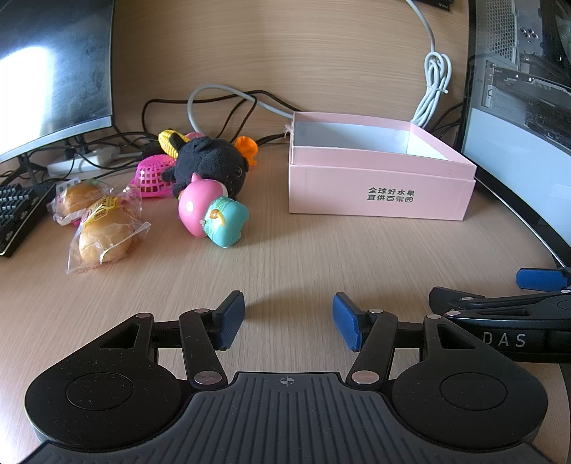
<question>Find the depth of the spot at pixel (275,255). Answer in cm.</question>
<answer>21.3</answer>
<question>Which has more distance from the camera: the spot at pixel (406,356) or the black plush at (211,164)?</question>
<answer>black plush at (211,164)</answer>
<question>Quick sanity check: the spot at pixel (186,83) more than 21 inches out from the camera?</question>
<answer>Nope</answer>
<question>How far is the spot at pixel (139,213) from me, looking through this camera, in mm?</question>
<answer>235</answer>
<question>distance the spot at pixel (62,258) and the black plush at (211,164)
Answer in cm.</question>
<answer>18.3</answer>
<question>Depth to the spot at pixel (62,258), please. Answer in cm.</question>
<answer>20.0</answer>
